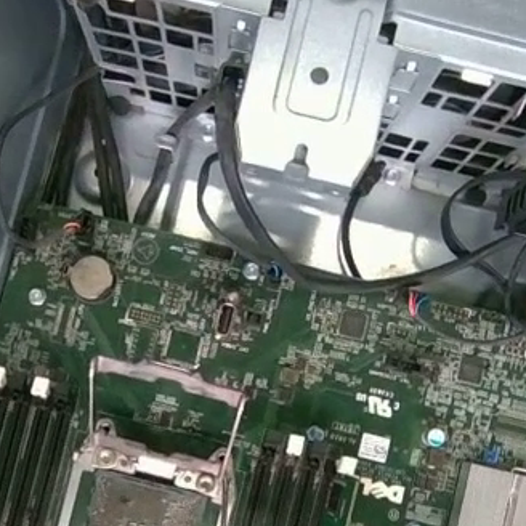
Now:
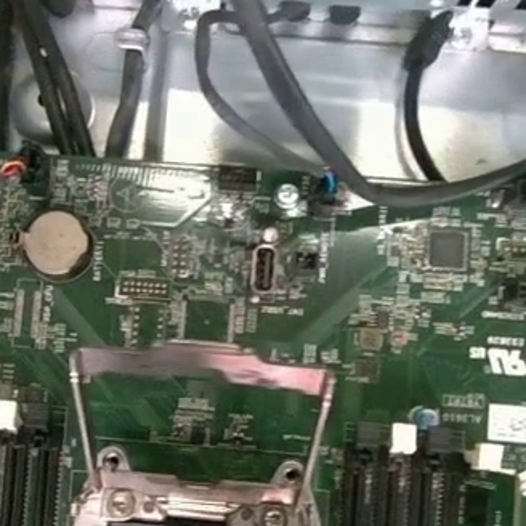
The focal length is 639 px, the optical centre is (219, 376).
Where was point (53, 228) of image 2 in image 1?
[91, 267]
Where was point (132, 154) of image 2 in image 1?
[153, 221]
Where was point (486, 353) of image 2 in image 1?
[367, 398]
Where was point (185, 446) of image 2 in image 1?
[155, 426]
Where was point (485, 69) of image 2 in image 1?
[406, 202]
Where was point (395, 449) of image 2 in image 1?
[289, 451]
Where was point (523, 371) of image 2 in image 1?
[389, 414]
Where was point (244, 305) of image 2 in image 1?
[210, 339]
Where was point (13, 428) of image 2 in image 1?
[44, 396]
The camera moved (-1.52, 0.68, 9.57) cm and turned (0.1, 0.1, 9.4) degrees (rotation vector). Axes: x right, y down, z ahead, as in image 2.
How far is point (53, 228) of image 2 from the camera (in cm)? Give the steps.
Same point in image 1: (91, 267)
Lens distortion: small
Without the rotation = (91, 267) rotated by (-0.1, -0.1, -9.4) degrees = (74, 291)
Parallax in y = 291 - 228 = 63 px
Pixels from centre = 291 - 376 = -85 px
Depth = (focal length * move down - pixels from centre * move ahead) / parallax = (639 * 0.68 - (-85) * 9.57) / 63 = (434.52 - (-813.45)) / 63 = 1247.97 / 63 = 19.8 cm
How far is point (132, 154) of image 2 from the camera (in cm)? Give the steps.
Same point in image 1: (153, 221)
Lens distortion: small
Without the rotation = (153, 221) rotated by (-0.1, -0.1, -9.4) degrees = (128, 235)
Parallax in y = 235 - 154 = 81 px
Pixels from centre = 235 - 376 = -141 px
Depth = (focal length * move down - pixels from centre * move ahead) / parallax = (639 * 0.68 - (-141) * 9.57) / 81 = (434.52 - (-1349.37)) / 81 = 1783.89 / 81 = 22.0 cm
